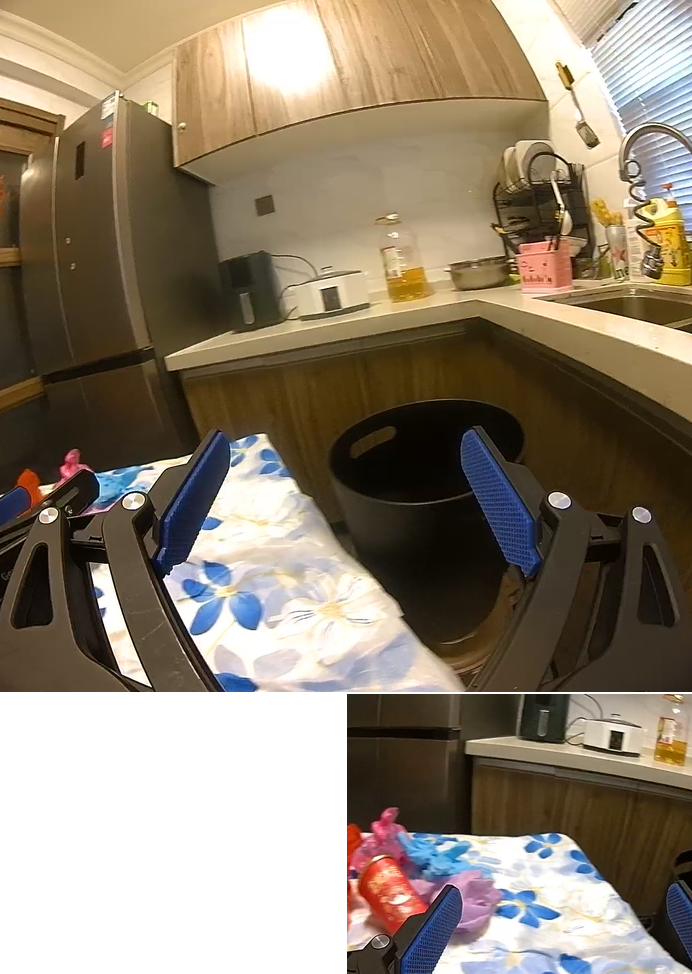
**Question:** Which one is more distant from the lens: pixel (624, 939) or the tall fridge @ (403, 703)?
**Answer:** tall fridge @ (403, 703)

**Question:** What's the z-distance of pixel (588, 720) from the camera? (in inches) Just the number.
**Answer:** 41.2

**Question:** distance camera pixel (665, 723)
(in inches) Just the number.
**Answer:** 38.4

**Question:** Looking at this photo, would you say pixel (490, 846) is nearer to the camera than pixel (526, 808)? Yes or no?
**Answer:** yes

**Question:** Say how far the tall fridge @ (403, 703) is from pixel (588, 720). (in inches) Just the number.
**Answer:** 30.2

